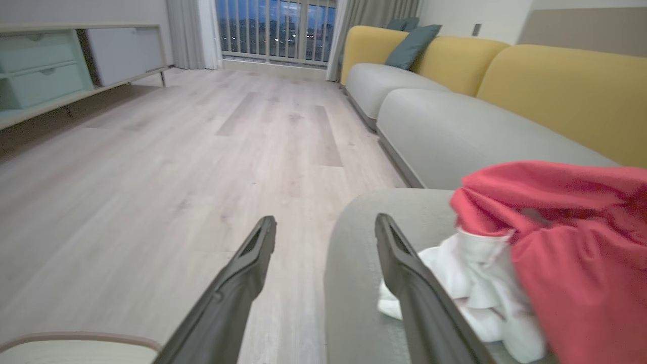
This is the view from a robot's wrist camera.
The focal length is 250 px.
1. farther from camera: the point at x=399, y=179 or the grey-green seat at x=353, y=262?
I'd go with the point at x=399, y=179.
2. I need to know if the point at x=447, y=241 is closer than 50 centimeters to the camera. (yes/no)
Yes.
3. Verify: the point at x=105, y=325 has smaller depth from the camera than the point at x=159, y=20. (yes/no)
Yes.
4. Please tell me whether the point at x=217, y=196 or the point at x=95, y=33 is farther from the camera.
The point at x=95, y=33, it's more distant.
5. Let me check the distance from the point at x=105, y=325 to the grey-green seat at x=353, y=262.
Roughly 59.9 centimeters in a straight line.
6. Depth to the point at x=374, y=167, please.
137.6 centimeters or so.
